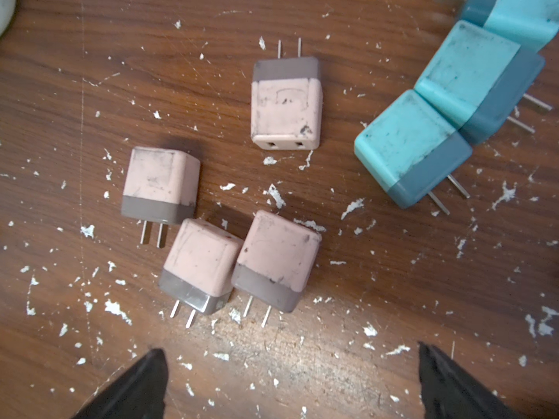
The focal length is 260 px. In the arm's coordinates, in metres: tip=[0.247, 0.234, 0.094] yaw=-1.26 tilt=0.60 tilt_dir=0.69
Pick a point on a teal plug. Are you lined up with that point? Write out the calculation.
Teal plug: pixel (411, 149)
Spot straight below the gripper: (312, 310)
Gap right in the picture ≈ 0.055 m
Gap up in the picture ≈ 0.086 m
Picture right, in the arm's axes = (cos(yaw), sin(yaw)) = (cos(-1.26), sin(-1.26)) = (0.306, -0.952)
Picture up, in the arm's axes = (-sin(yaw), cos(yaw)) = (0.952, 0.306)
Move = gap right * picture right + gap up * picture up = 0.055 * (0.306, -0.952) + 0.086 * (0.952, 0.306) = (0.099, -0.026) m
Goal = tip + move = (0.247, 0.234) + (0.099, -0.026) = (0.346, 0.208) m
Distance to move = sqrt(0.099^2 + (-0.026)^2) = 0.102 m
Lined up (within 0.02 m)? 0.102 >= 0.02, so no
